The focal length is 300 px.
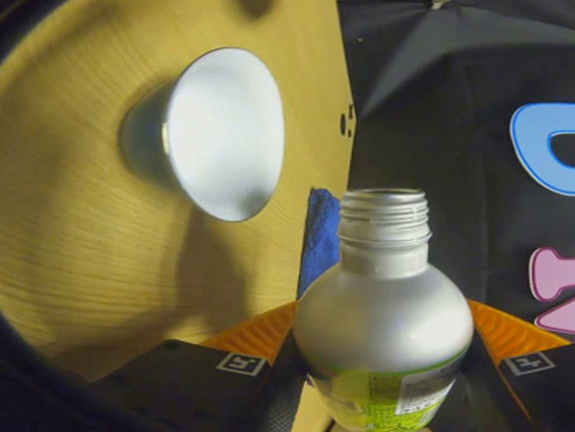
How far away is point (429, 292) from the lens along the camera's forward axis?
8.7 centimetres

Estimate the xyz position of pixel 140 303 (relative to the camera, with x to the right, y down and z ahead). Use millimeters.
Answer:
(-67, 41, 111)

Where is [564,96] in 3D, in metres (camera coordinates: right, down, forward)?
(0.598, -0.327, 0.393)

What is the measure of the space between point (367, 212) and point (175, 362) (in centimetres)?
8.6

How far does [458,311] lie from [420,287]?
0.019 m

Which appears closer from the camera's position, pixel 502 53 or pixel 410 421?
pixel 410 421

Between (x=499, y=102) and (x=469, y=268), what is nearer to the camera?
(x=469, y=268)

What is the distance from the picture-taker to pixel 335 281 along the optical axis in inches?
3.93

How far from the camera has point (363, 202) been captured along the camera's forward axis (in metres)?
0.091

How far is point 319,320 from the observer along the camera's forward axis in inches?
3.73

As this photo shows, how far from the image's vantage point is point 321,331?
9.2 centimetres

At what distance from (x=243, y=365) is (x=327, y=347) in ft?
0.096

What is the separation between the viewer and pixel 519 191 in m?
0.388

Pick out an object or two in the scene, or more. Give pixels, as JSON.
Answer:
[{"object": "water bottle", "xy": [383, 313]}, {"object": "open teacup", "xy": [216, 132]}]

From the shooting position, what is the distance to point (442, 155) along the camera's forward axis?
53.5cm

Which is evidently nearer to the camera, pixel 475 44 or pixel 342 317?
pixel 342 317

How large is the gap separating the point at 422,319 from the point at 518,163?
52.1 cm

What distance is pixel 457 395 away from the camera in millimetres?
302
